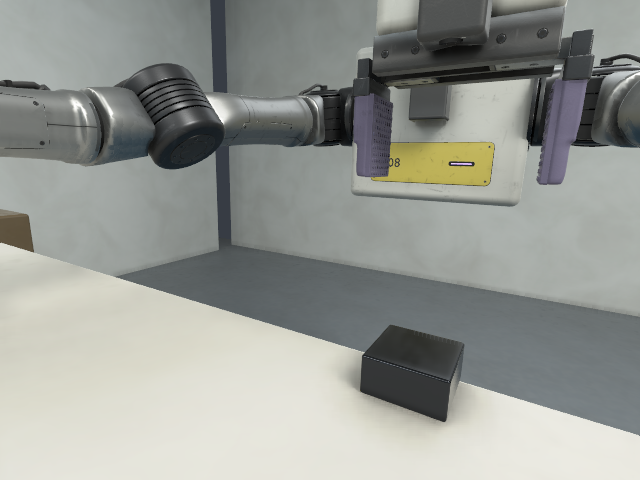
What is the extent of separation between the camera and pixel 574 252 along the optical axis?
2.53 m

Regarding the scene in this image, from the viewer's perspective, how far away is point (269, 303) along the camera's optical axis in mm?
2476

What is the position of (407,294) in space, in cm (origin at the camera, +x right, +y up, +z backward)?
(67.4, -42.0, -272.1)

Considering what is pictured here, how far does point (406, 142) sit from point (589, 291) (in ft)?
8.70

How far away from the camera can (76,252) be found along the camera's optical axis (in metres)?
2.67

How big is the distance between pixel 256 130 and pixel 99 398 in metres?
0.42

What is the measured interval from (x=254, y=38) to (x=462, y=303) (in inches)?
125.57

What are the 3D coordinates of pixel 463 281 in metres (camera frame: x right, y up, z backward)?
(1.200, -0.347, -2.953)

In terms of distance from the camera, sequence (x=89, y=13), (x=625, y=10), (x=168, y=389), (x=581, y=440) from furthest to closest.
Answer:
1. (x=89, y=13)
2. (x=625, y=10)
3. (x=168, y=389)
4. (x=581, y=440)

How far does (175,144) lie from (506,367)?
188.0 cm

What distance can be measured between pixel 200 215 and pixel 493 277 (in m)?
2.81

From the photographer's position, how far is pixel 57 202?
251.9 cm

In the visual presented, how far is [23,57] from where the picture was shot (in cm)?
225.3

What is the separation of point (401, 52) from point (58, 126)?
1.059 feet

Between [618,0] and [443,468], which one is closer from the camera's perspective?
[443,468]

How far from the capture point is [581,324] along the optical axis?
2268 millimetres

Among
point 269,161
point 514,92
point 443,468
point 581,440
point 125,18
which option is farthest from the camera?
point 269,161

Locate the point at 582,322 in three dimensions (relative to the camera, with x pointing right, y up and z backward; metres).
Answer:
(1.709, -0.537, -2.299)

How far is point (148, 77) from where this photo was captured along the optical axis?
410 mm

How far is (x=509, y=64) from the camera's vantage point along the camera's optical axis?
0.19 meters

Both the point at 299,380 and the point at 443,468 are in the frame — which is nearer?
the point at 443,468

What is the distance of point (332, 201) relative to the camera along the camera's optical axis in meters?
3.44

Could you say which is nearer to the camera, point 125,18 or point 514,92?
point 514,92
